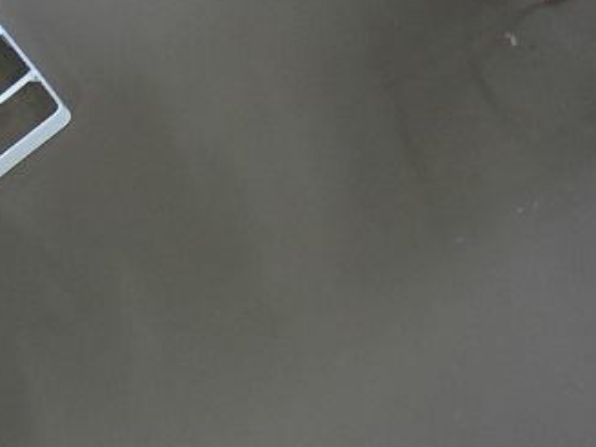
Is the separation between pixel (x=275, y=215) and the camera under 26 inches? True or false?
true
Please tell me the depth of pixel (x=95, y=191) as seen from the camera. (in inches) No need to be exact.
17 inches
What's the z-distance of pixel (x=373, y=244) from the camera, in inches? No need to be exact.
16 inches
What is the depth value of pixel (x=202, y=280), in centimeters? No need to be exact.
41 centimeters
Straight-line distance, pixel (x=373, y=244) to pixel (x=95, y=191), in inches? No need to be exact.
6 inches
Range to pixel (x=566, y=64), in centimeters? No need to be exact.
42 centimeters
